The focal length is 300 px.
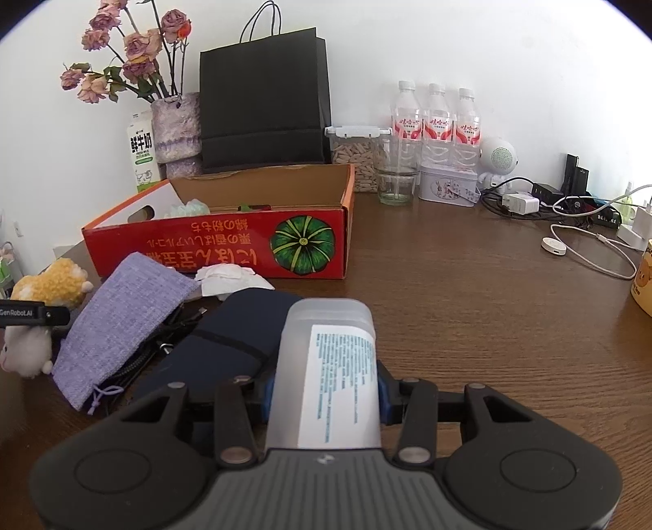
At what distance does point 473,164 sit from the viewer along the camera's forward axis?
20.59 inches

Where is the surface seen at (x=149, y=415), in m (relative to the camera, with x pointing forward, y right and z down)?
(0.072, -0.051, 0.035)

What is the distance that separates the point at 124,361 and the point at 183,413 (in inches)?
5.69

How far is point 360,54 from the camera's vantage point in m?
0.479

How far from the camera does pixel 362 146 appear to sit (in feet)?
1.629

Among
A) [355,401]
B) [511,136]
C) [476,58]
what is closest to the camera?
[355,401]

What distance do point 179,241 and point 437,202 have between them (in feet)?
1.404

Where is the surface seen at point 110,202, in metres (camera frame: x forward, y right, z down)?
(0.764, -0.700, -0.300)

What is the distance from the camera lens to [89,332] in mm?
186

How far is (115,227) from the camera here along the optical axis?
272 millimetres

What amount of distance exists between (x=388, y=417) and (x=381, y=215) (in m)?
0.387

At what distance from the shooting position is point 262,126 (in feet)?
1.637

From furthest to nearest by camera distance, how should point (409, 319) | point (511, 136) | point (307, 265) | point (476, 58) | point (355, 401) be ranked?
point (511, 136) > point (476, 58) > point (307, 265) > point (409, 319) > point (355, 401)

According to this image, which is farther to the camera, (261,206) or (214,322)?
(261,206)

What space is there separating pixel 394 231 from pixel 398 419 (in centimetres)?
32.6

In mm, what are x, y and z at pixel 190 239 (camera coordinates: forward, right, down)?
(275, -134, -54)

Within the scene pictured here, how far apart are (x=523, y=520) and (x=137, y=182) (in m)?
0.822

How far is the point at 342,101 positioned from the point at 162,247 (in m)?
0.489

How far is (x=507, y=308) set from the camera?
0.798ft

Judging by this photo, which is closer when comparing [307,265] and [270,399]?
[270,399]

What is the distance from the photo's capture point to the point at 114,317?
0.649 ft

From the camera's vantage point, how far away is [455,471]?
0.048 metres

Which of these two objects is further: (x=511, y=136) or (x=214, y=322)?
(x=511, y=136)
